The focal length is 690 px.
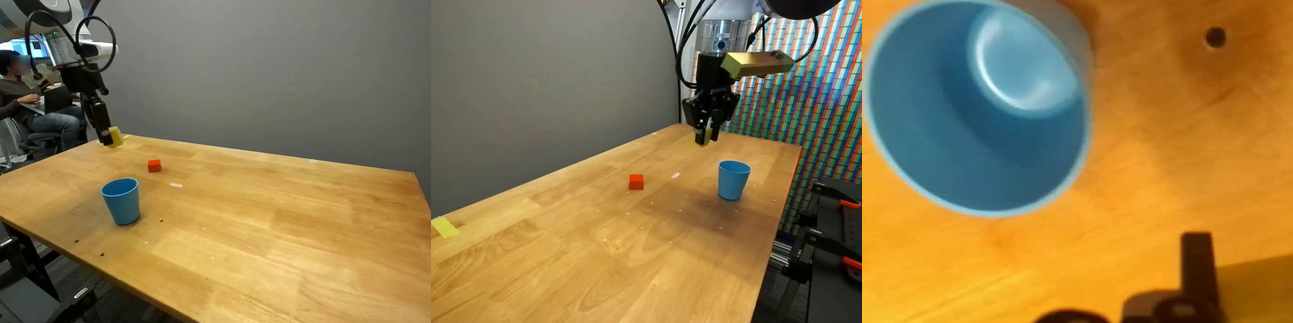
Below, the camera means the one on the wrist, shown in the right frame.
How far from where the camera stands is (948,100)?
286 mm

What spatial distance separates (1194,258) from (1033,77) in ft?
0.555

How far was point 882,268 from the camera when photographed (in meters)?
0.357

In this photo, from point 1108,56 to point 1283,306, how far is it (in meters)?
0.181

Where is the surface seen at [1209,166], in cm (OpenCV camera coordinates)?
(6.0, 0.2, 30.9)

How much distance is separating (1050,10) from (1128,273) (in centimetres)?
13.4

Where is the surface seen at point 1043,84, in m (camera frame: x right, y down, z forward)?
(-0.014, -0.032, 0.300)

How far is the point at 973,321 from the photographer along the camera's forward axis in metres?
0.360

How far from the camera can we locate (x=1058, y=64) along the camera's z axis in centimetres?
29.6

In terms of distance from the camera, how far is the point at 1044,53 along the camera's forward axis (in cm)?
29.5

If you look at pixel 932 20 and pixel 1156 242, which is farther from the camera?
pixel 1156 242

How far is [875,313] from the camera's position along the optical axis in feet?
1.206

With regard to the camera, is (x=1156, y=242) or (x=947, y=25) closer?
(x=947, y=25)

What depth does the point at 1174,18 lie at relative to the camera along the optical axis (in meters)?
0.290

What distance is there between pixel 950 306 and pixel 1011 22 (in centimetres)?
15.2

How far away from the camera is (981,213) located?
247mm

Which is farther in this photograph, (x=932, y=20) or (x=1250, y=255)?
(x=1250, y=255)

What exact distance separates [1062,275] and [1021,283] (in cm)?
2.2

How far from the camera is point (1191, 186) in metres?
0.313

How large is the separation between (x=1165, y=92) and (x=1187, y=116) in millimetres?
14

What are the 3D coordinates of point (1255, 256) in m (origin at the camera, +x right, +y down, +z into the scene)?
(0.085, 0.045, 0.319)
